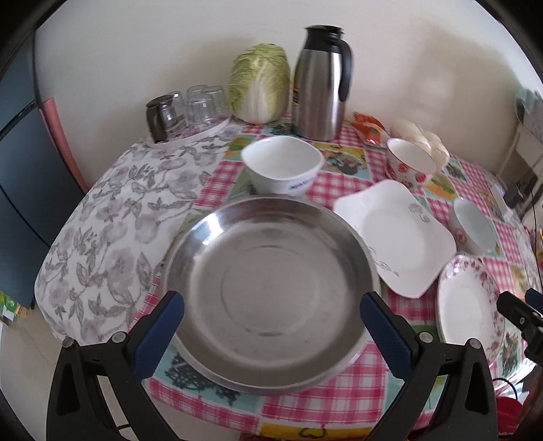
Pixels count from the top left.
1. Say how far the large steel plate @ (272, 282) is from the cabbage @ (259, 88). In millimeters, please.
397 mm or so.
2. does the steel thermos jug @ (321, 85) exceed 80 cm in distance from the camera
No.
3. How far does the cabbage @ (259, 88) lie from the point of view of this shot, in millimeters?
Roughly 374 mm from the viewpoint.
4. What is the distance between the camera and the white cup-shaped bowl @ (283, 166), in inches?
About 13.6 in from the camera.
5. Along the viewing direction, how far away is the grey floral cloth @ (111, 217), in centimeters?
30.2 cm.
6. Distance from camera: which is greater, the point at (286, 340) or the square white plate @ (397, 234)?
The square white plate @ (397, 234), by depth.
